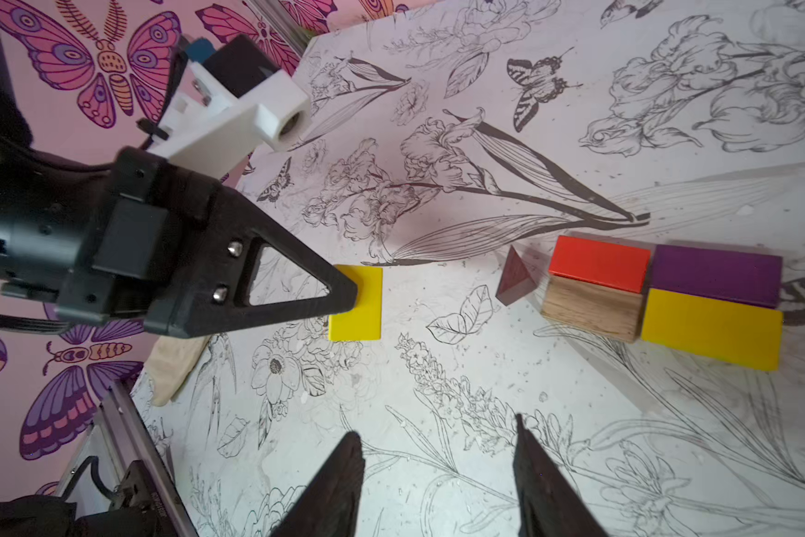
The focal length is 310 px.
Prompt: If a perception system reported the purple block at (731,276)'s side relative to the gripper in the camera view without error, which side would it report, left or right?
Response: right

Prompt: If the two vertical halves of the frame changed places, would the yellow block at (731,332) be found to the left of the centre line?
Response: yes

